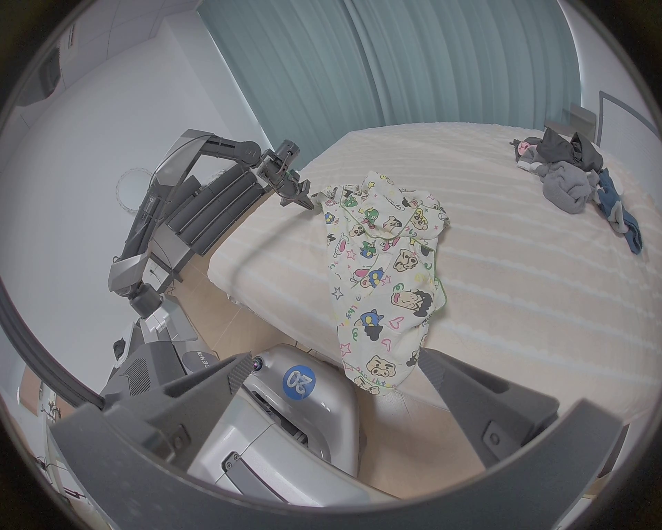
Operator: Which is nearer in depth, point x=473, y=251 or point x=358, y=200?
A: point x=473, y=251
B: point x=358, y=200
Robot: A
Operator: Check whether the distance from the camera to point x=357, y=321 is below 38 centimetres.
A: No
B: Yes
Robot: B
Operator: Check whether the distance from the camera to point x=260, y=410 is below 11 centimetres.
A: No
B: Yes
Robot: A
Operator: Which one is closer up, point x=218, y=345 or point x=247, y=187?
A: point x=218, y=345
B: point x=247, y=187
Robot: A
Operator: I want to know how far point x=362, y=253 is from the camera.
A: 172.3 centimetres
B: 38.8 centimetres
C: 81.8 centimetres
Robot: B
